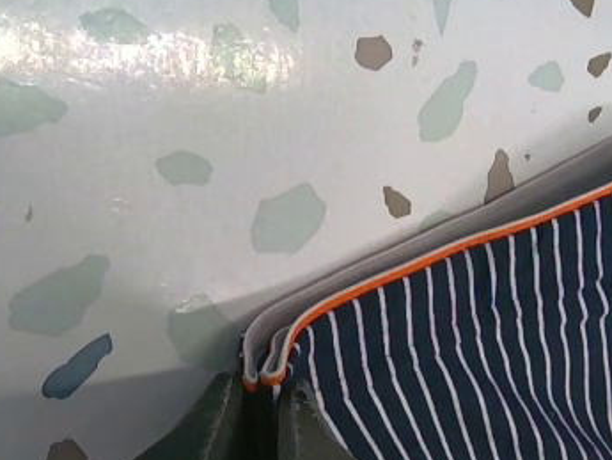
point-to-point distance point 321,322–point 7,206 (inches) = 3
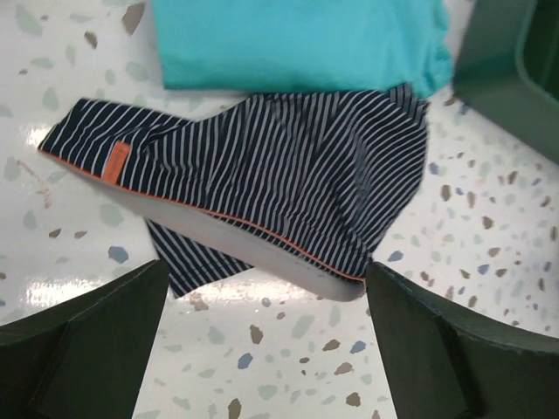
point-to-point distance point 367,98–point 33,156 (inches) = 10
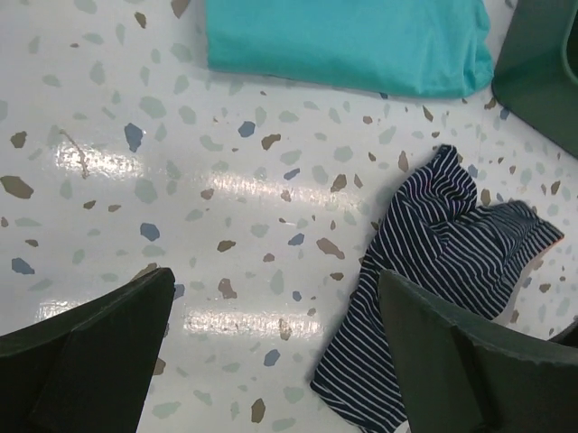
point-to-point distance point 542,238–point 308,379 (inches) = 11
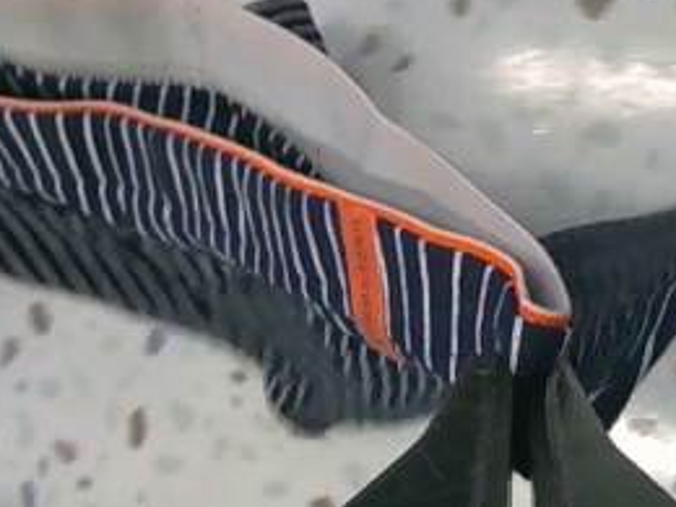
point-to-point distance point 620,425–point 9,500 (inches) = 15
